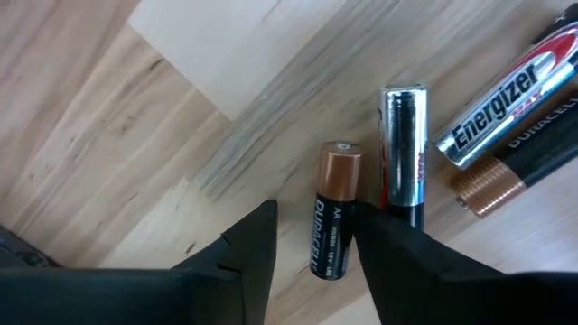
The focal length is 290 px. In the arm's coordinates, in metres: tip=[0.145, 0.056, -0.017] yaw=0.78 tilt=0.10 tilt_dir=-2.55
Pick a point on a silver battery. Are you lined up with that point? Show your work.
Silver battery: pixel (404, 135)
Going straight down, the gripper lands at: (318, 217)
Offset right in the picture ≈ 0.022 m
Offset up in the picture ≈ 0.035 m
Picture right, in the arm's axes = (cos(yaw), sin(yaw)) = (cos(0.78), sin(0.78)) = (0.711, 0.703)
Picture up, in the arm's axes = (-sin(yaw), cos(yaw)) = (-0.703, 0.711)
Move = offset right * picture right + offset up * picture up = 0.022 * (0.711, 0.703) + 0.035 * (-0.703, 0.711) = (-0.009, 0.040) m
New position = tip + move = (0.145, 0.056) + (-0.009, 0.040) = (0.136, 0.096) m
Distance to move = sqrt((-0.009)^2 + 0.040^2) = 0.041 m
Lined up (within 0.02 m)? 0.041 >= 0.02, so no
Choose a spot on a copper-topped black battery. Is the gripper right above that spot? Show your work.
Copper-topped black battery: pixel (330, 203)
Going straight down, the gripper lands at: (318, 217)
Offset right in the picture ≈ 0.003 m
Offset up in the picture ≈ 0.013 m
Picture right, in the arm's axes = (cos(yaw), sin(yaw)) = (cos(0.78), sin(0.78)) = (0.711, 0.703)
Picture up, in the arm's axes = (-sin(yaw), cos(yaw)) = (-0.703, 0.711)
Move = offset right * picture right + offset up * picture up = 0.003 * (0.711, 0.703) + 0.013 * (-0.703, 0.711) = (-0.007, 0.011) m
New position = tip + move = (0.145, 0.056) + (-0.007, 0.011) = (0.138, 0.067) m
Distance to move = sqrt((-0.007)^2 + 0.011^2) = 0.013 m
Lined up (within 0.02 m)? 0.013 < 0.02, so yes
